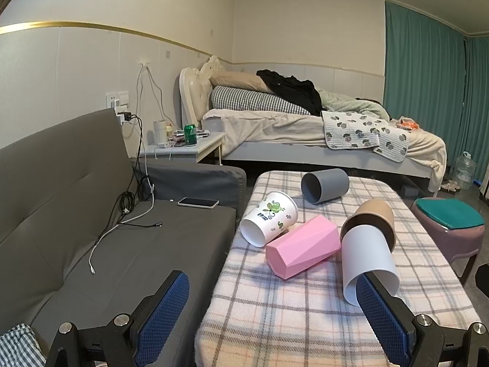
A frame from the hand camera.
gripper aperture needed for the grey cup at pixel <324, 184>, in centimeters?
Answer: 7 cm wide.
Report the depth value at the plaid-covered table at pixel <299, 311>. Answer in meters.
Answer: The depth is 0.25 m.
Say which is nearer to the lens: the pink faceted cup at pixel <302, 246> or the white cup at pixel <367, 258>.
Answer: Should be the white cup.
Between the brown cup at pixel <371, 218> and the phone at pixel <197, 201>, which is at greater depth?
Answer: That would be the phone.
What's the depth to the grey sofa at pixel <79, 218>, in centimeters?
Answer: It's roughly 55 cm from the lens.
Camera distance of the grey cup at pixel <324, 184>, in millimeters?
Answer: 466 mm.
